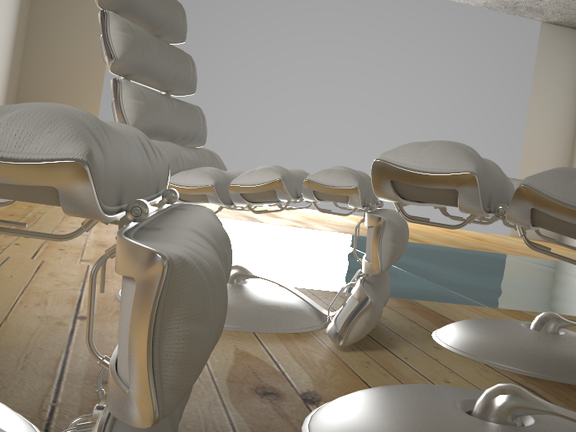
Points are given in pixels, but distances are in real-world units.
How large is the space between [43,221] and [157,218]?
2.55 metres

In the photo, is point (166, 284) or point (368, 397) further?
point (368, 397)

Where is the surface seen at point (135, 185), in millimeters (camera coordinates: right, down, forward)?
(-150, -31, 730)

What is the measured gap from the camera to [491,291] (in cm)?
297

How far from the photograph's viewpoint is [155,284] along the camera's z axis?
513 mm

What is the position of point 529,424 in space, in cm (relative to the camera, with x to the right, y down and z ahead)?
(34, 30, 105)

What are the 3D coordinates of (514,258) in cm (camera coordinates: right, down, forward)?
(153, 29, 492)

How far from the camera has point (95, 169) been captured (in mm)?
532

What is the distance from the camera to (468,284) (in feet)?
10.2

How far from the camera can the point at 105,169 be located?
1.87 feet

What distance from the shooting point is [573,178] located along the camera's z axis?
79 centimetres

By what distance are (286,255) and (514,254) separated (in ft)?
8.85

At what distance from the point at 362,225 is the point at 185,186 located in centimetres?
455

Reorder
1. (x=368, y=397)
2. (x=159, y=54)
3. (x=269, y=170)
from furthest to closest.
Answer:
(x=159, y=54) → (x=269, y=170) → (x=368, y=397)

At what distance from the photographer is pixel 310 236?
4328 millimetres

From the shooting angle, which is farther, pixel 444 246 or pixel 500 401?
pixel 444 246

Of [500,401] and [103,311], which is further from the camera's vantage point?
[103,311]

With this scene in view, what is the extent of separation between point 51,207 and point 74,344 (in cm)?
260

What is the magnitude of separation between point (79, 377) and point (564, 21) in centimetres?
782

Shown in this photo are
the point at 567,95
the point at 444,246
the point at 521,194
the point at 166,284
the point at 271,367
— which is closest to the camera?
the point at 166,284

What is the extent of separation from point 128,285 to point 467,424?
62cm

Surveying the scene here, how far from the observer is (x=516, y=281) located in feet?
11.5

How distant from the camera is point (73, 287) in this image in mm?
1868
